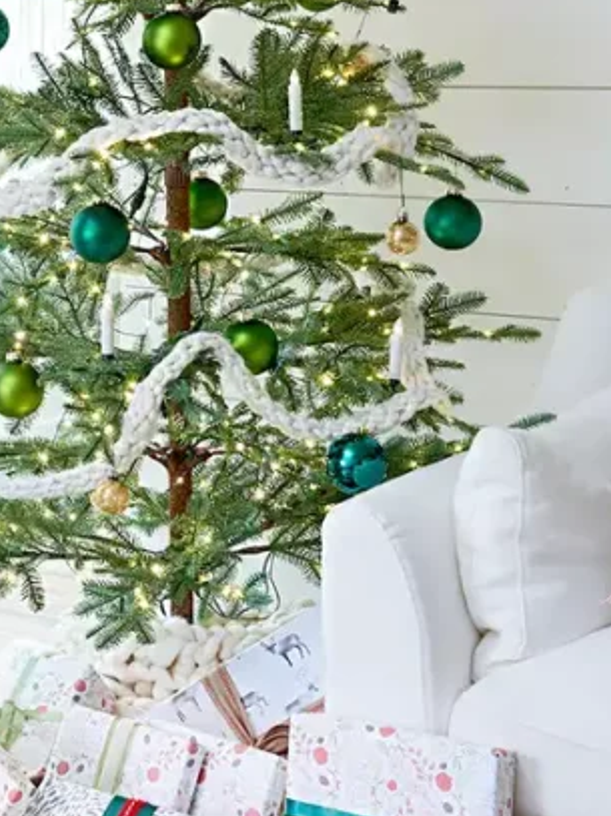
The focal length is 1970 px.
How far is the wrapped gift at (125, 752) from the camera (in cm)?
226.6
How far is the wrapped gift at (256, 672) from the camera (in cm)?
253.9
